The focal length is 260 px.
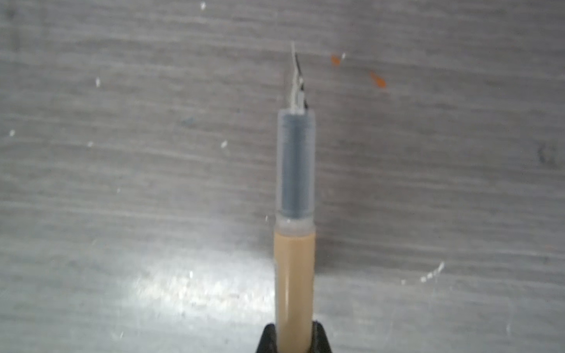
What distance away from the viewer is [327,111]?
101 millimetres

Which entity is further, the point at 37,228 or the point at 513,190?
the point at 37,228

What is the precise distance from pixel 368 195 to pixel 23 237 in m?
0.15

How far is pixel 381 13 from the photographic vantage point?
0.09 meters

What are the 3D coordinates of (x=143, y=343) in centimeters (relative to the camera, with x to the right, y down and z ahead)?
(-6.8, 7.7, 12.8)

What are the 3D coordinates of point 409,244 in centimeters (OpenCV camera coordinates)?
(5.4, 2.7, 10.8)

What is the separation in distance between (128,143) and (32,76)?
44mm

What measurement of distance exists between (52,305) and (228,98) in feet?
0.42

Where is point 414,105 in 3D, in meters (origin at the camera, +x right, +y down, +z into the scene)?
(0.050, -0.025, 0.098)

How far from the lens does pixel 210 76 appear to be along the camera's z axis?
10.3 cm

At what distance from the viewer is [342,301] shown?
115mm

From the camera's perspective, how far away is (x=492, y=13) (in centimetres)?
9.1

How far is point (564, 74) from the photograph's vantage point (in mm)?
92

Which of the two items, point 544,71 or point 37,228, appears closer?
point 544,71

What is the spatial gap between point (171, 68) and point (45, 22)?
4.9cm

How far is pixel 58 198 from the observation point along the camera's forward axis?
11.8cm

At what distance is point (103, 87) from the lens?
0.11 meters

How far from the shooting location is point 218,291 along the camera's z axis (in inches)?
4.70

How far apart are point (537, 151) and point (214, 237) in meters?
0.13

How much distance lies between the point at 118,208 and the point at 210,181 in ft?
0.14

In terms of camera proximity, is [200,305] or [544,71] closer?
[544,71]
